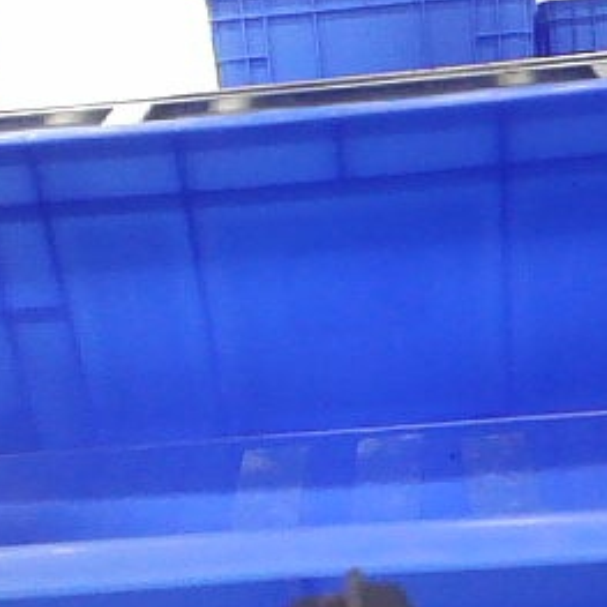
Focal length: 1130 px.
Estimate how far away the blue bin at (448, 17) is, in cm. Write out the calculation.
Actual size: about 40.5 cm
Opposite edges: (212, 43), (533, 11)
Size in the image = sqrt((533 - 212)^2 + (43 - 11)^2) = 323 px
Distance from the camera = focal length * actual size / size in the image = 1130 * 40.5 / 323 = 141.7 cm
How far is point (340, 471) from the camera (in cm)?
51.5
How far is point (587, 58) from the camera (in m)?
1.128
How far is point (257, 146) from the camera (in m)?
0.482
